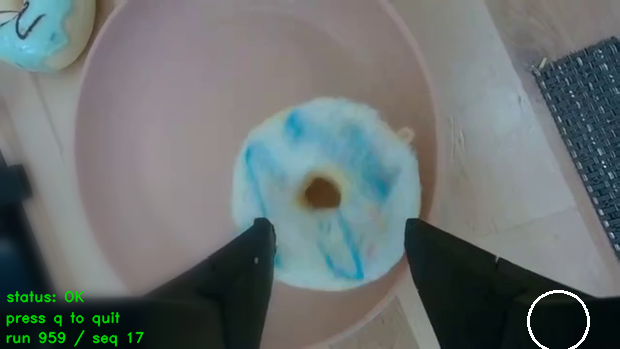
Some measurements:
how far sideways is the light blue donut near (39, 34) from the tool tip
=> Left by 15.2 centimeters
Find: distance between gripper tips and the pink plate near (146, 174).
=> 12.0 centimeters
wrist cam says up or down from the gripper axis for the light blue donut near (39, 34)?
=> Up
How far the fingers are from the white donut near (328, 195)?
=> 1.4 centimeters
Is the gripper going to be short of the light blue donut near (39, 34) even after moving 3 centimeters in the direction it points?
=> Yes
